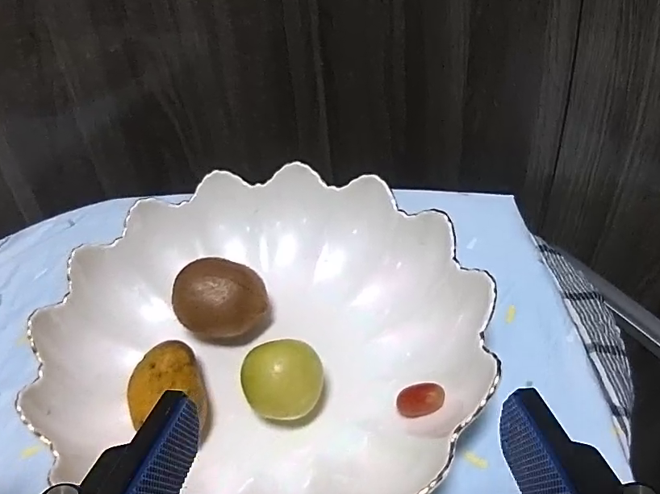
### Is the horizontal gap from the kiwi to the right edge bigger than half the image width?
Yes

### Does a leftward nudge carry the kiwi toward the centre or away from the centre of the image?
Away from the centre

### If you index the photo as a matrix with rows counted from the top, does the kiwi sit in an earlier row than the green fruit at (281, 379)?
Yes

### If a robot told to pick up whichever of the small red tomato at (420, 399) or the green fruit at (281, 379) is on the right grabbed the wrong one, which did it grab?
The green fruit

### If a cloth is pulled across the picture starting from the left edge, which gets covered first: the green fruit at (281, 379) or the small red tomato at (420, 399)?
The green fruit

